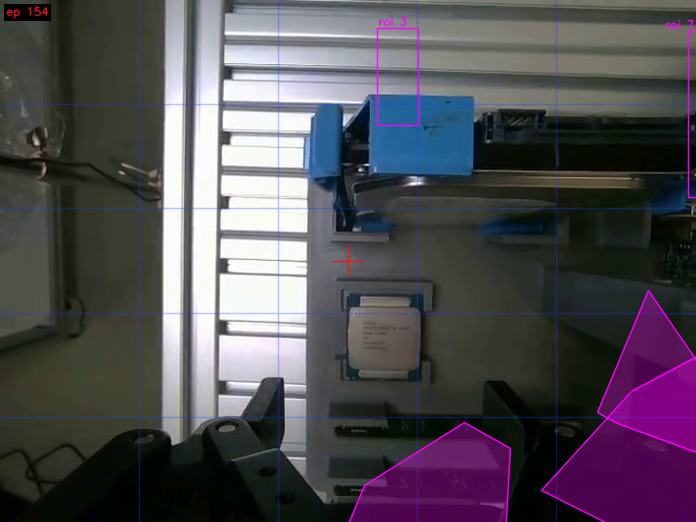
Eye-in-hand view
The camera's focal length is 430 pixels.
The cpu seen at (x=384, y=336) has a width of 4.3 centimetres.
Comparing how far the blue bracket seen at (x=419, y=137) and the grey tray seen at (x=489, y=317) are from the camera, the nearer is the blue bracket.
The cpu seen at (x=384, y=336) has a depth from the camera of 25.1 centimetres.
